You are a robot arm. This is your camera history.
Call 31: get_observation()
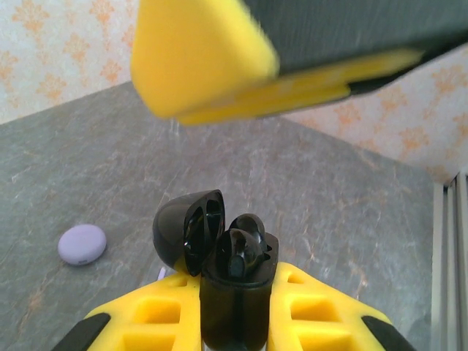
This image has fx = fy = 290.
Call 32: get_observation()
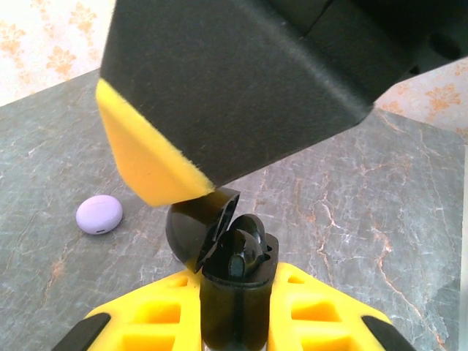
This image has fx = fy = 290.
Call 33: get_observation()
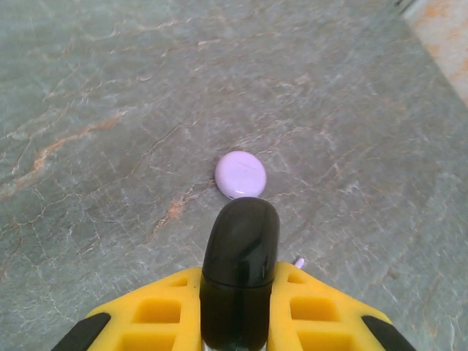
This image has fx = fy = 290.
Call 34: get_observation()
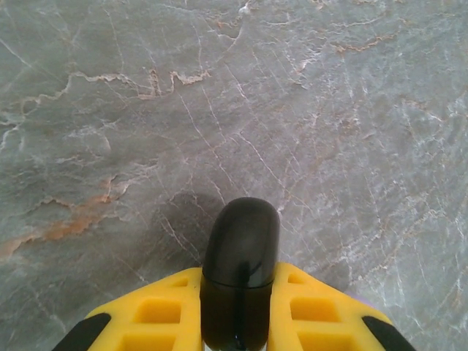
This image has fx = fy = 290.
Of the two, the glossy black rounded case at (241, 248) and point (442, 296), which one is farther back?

point (442, 296)

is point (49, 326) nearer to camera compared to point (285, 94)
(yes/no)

yes

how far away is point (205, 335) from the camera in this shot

approx. 0.075m

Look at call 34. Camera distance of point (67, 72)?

approx. 0.093m

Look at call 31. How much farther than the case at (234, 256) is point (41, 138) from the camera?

approx. 0.415m

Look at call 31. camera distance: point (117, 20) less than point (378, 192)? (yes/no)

no

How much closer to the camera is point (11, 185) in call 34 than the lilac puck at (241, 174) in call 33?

0.177m

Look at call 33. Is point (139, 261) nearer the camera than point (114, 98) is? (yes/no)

yes

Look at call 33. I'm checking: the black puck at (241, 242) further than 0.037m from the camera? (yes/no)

yes

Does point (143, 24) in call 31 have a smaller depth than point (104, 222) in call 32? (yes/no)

yes

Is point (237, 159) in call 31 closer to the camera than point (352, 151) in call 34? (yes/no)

no

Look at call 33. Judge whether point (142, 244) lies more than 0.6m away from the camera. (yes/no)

no

